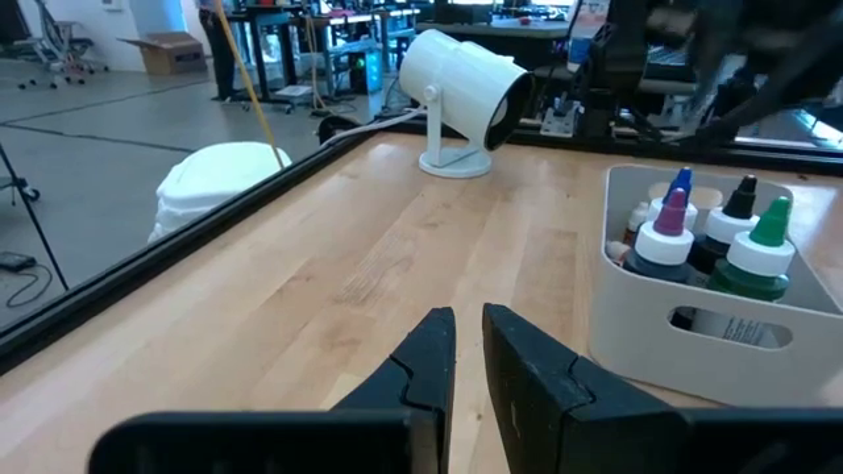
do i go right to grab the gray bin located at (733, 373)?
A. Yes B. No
A. Yes
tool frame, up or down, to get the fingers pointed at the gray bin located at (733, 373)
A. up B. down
B. down
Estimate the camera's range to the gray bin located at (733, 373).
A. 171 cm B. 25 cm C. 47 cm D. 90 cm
B. 25 cm
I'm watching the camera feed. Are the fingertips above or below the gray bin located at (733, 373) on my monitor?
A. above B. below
A. above
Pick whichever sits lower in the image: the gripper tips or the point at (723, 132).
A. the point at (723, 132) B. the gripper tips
B. the gripper tips
